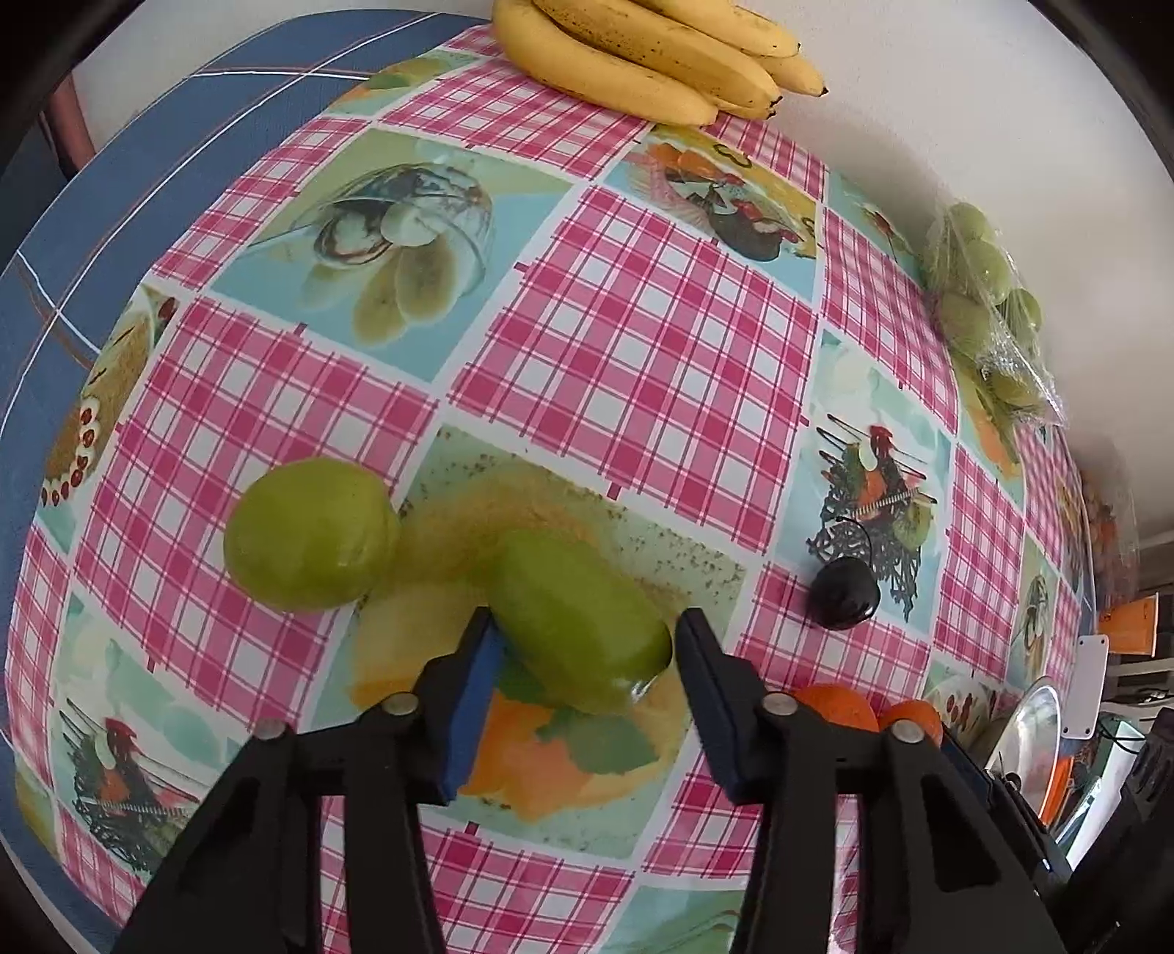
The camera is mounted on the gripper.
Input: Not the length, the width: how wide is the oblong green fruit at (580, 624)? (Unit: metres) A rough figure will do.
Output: roughly 0.03 m
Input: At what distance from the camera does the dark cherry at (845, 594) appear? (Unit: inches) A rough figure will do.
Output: roughly 6 in
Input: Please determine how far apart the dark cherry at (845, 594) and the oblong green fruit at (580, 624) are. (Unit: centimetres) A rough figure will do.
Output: roughly 10 cm
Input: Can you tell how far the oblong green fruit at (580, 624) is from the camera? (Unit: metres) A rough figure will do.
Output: roughly 0.10 m
